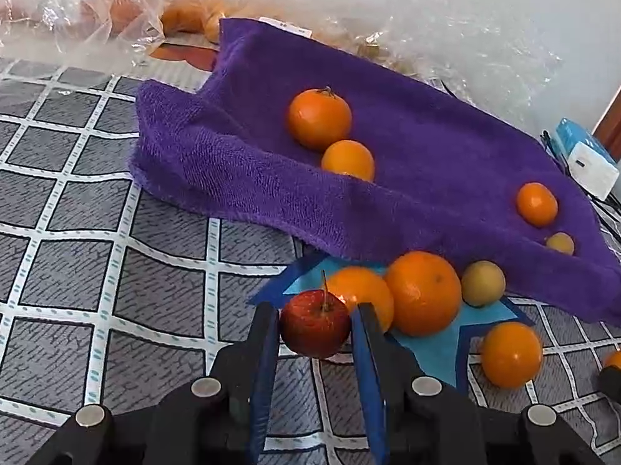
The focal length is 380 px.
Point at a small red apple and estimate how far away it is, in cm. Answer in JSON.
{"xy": [316, 323], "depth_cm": 11.3}
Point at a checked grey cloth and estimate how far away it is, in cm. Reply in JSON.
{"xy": [9, 252], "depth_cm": 12.4}
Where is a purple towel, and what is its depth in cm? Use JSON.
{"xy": [420, 171], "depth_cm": 28.3}
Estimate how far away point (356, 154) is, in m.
0.211
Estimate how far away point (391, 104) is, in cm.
34.6
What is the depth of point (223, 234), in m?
0.177
